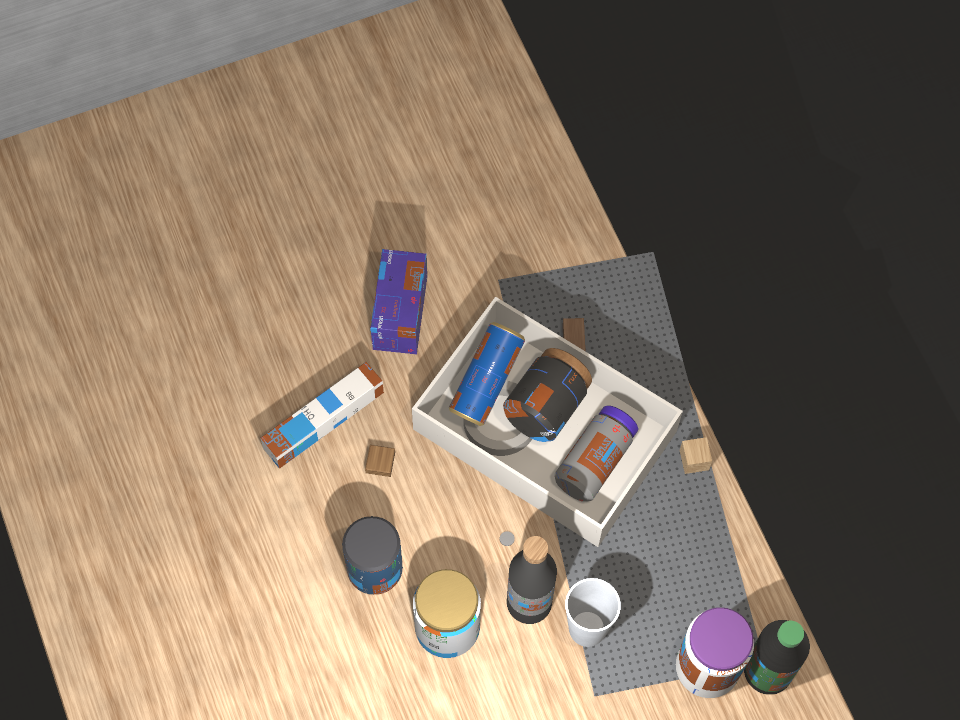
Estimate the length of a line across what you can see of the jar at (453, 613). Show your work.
Actual size ≈ 8.1 cm
Endpoints: (414, 613), (479, 613)
Size in the image = 479 - 414 = 65 px
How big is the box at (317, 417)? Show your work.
Actual size ≈ 18.2 cm
Endpoints: (268, 454), (376, 375)
Size in the image = √((376 - 268)² + (454 - 375)²) = 134 px
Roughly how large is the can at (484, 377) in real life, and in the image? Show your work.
Actual size ≈ 13.3 cm
Endpoints: (465, 418), (509, 329)
Size in the image = √((509 - 465)² + (418 - 329)²) = 99 px
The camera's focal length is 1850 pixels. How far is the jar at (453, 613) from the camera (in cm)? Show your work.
Distance = focal length × actual size / size in the image = 1850 × 8.1 / 65 = 230.5 cm
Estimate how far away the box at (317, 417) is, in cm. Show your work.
Distance = focal length × actual size / size in the image = 1850 × 18.2 / 134 = 251.3 cm
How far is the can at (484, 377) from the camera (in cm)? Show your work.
Distance = focal length × actual size / size in the image = 1850 × 13.3 / 99 = 248.5 cm
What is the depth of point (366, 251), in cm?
263.6
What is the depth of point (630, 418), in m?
2.473
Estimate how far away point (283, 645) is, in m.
2.404
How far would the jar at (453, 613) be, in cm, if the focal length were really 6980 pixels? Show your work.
Distance = focal length × actual size / size in the image = 6980 × 8.1 / 65 = 869.8 cm
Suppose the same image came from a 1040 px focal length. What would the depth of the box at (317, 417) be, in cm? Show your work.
Distance = focal length × actual size / size in the image = 1040 × 18.2 / 134 = 141.3 cm
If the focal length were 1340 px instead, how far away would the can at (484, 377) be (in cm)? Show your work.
Distance = focal length × actual size / size in the image = 1340 × 13.3 / 99 = 180.0 cm
